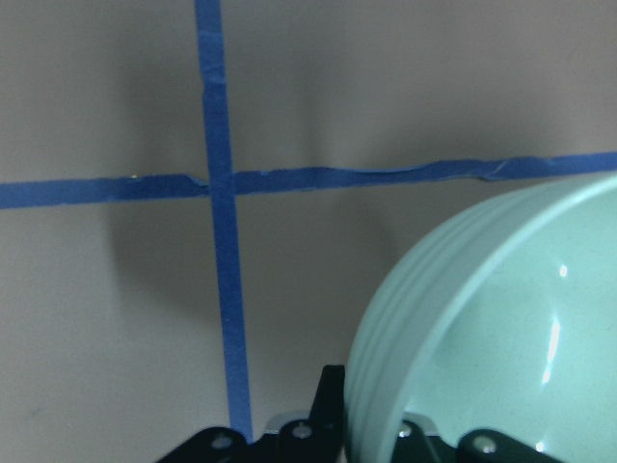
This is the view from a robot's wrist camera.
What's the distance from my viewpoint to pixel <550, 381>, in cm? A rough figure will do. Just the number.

17

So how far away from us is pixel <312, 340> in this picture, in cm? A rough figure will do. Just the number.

20

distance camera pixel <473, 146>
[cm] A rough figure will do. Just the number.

21

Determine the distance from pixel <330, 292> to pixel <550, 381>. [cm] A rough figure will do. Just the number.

9

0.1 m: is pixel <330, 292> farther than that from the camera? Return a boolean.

True

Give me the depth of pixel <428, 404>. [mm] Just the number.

166

